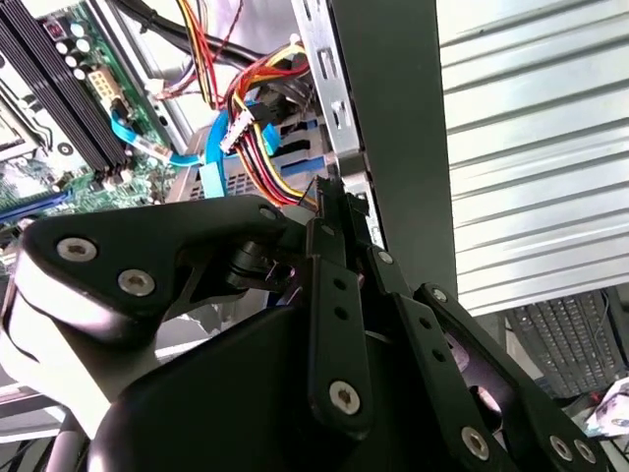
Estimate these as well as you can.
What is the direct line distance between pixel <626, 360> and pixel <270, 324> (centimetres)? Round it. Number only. 98
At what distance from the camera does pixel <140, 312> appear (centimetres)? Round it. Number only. 7
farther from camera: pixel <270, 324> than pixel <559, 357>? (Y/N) N
